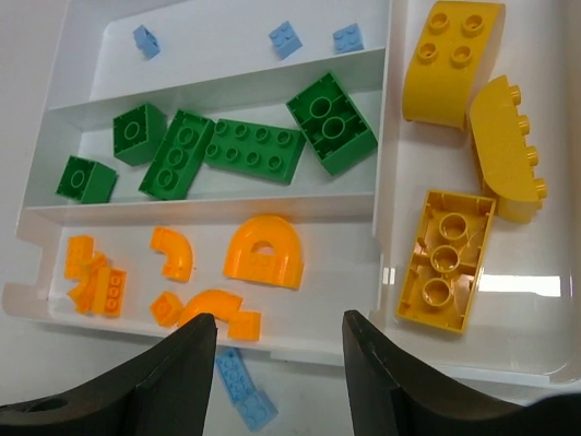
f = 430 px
Q: Does reaching the light blue brick near (229, 363) mean moving the hand left or right?
(a) right
(b) left
A: b
Q: 2.2 cm forward along the gripper axis — would that still leave it short of the light blue brick near (229, 363)?
(a) Yes
(b) No
A: a
Q: Check: the tiny light blue plastic lego near (348, 38) lies to the left of the end effector?
(a) No
(b) Yes
A: a
Q: From the tips of the fingers, how far forward along the approach axis is the shallow white plastic tray near (535, 333)?
(a) 2.2 cm
(b) 1.1 cm
A: a
Q: Still short of the tiny light blue plastic lego near (348, 38) after the jaws advance 10 cm straight ahead?
(a) No
(b) Yes
A: b
Q: How far do I shift left or right to line up with the small blue brick near (285, 40)?
A: 0.1 cm to the right
Q: Sideways distance, fingertips to the shallow white plastic tray near (535, 333)?
(a) 11.8 cm to the right
(b) 11.8 cm to the left
A: a
